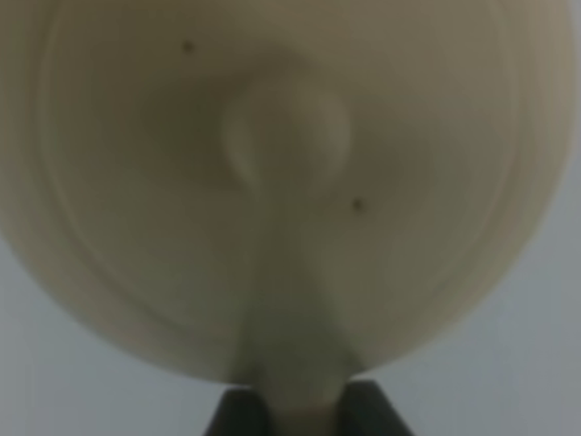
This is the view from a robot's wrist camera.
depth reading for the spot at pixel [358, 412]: 4.1 in
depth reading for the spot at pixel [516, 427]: 12.3 in
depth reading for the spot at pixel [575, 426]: 12.1 in
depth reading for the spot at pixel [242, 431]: 4.0 in
